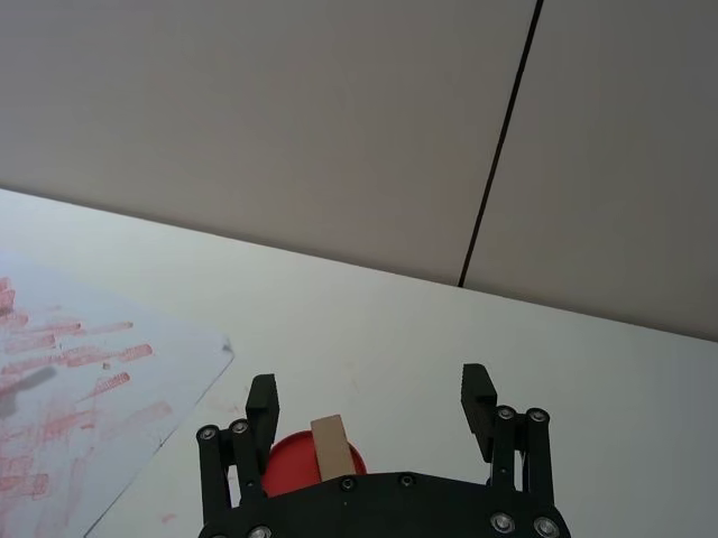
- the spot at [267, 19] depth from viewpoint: 36.2 centimeters
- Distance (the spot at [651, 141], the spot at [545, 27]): 12.8 centimeters
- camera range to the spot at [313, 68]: 37.5 centimeters
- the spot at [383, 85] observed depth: 37.2 centimeters
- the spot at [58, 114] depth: 44.1 centimeters
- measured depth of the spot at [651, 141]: 35.7 centimeters
